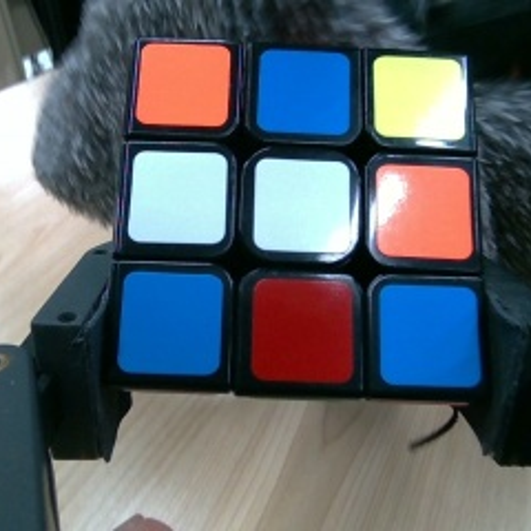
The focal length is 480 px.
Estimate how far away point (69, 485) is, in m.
0.184
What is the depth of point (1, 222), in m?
0.328
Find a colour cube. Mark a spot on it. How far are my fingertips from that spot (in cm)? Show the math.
Where the fingertips would meet: at (272, 274), depth ≈ 11.2 cm
Colour cube: at (297, 290), depth ≈ 8.1 cm
Ahead = object depth − fingertip depth = 8.1 − 11.2 = -3.1 cm
Right of the fingertips ≈ 0.2 cm
Down from the fingertips ≈ 0.2 cm
Distance = √(ahead² + right² + down²) = √((-3.1)² + 0.2² + 0.2²) = 3.1 cm
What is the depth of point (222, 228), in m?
0.083
